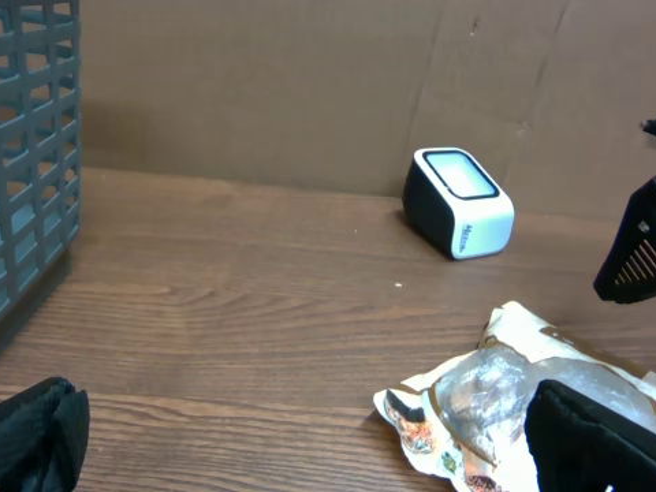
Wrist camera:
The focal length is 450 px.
**In photo terms, if a rope tied to the snack packet located at <457, 407> is pulled rightwards, does the snack packet located at <457, 407> move toward the centre or away from the centre?**
away from the centre

**Which side of the photo, top or bottom, should a crop start from so that the rounded white scanner located at <457, 204> disappears before the snack packet located at <457, 407>?**
top

**If the only one of the rounded white scanner located at <457, 204> and the snack packet located at <457, 407> left unmoved is the one nearest the lens, is the snack packet located at <457, 407> left unmoved?**
yes

